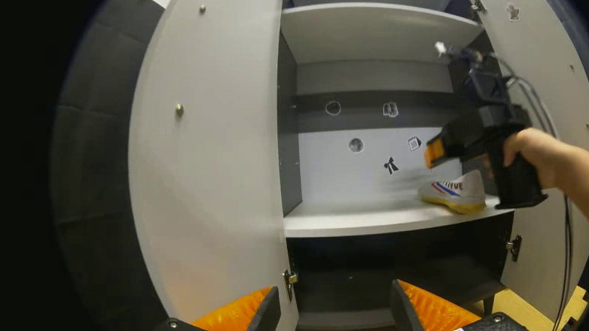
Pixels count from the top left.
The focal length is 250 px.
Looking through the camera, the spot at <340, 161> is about 23.4 in away.
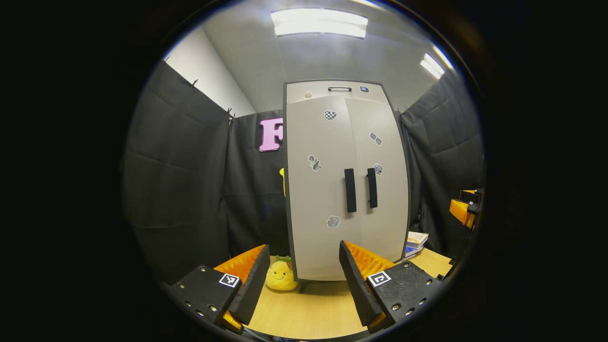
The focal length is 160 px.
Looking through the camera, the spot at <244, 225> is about 46.3 in away.
